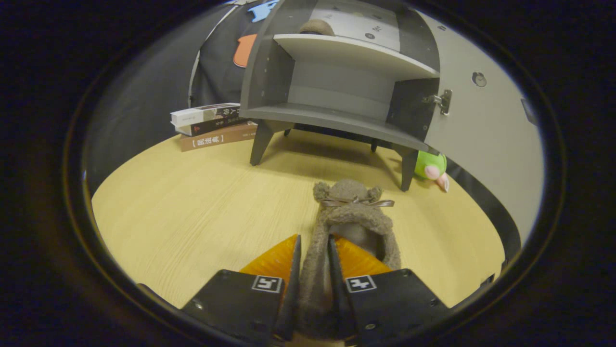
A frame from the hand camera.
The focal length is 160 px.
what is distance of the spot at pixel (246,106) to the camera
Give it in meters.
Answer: approximately 0.225 meters
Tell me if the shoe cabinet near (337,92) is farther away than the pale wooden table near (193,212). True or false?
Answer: true
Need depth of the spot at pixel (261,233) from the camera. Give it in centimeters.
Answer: approximately 17.2 centimeters
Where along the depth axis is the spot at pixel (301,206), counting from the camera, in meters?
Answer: approximately 0.230 meters
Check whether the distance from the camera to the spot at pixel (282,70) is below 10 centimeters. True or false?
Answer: false
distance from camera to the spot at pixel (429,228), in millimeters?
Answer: approximately 208 millimeters
